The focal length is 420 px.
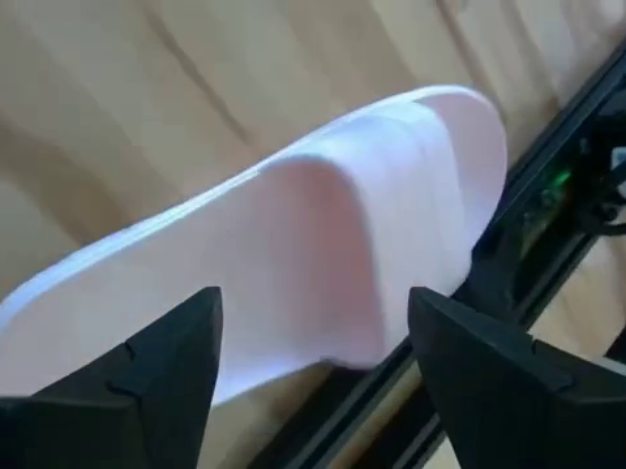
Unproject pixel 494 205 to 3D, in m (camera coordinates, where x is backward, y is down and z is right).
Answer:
(-0.225, -0.015, 0.093)

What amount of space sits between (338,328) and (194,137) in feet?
0.344

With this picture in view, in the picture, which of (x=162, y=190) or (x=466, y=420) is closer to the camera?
(x=466, y=420)

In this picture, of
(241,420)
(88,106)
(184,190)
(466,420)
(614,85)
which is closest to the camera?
(466,420)

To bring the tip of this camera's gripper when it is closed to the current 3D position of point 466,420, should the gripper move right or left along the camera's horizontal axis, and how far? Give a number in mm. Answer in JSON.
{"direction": "right", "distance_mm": 26}

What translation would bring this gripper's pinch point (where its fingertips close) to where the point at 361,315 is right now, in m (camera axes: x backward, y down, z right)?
(-0.068, 0.016, 0.016)

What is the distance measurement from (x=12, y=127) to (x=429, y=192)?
16.3 cm

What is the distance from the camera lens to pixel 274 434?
21.9 centimetres

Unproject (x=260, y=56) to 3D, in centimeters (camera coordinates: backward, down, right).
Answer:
(-19.1, -8.0, -2.4)

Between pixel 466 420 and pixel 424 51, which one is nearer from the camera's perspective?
pixel 466 420

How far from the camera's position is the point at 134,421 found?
52mm

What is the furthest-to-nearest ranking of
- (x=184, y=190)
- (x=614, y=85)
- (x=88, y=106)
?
(x=614, y=85) > (x=184, y=190) > (x=88, y=106)

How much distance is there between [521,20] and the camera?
0.261m

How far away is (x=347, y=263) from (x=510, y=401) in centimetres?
10.3

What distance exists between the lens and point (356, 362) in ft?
0.632

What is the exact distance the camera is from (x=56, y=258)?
16.4cm

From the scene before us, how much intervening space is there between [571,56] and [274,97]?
0.212 metres

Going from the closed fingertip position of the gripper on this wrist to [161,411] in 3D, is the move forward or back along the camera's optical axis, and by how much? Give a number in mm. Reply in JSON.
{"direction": "back", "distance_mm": 48}

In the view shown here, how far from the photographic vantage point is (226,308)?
0.187 meters

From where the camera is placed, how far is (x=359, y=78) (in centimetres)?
21.6

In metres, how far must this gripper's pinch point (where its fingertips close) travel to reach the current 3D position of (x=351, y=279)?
0.065

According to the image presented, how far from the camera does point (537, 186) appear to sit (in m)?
0.263

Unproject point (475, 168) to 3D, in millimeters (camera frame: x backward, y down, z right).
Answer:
(-217, -33, 80)

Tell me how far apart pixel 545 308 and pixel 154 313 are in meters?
0.260

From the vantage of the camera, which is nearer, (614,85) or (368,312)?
(368,312)

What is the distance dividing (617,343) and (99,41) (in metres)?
0.415

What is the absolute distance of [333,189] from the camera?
15.9cm
